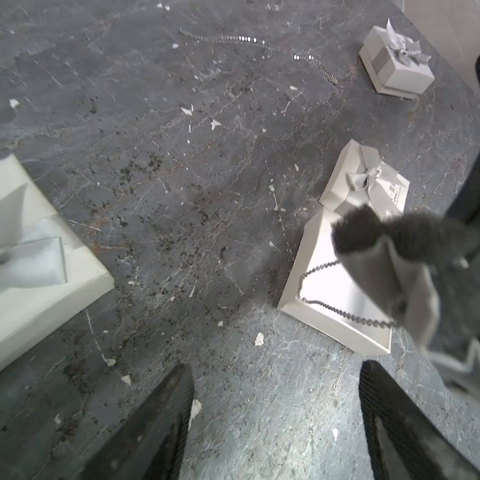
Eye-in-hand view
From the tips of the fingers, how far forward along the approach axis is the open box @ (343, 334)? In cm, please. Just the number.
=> 7.2
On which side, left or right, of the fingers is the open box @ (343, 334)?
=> right
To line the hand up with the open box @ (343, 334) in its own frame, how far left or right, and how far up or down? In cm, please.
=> right by 4.5; down by 5.6
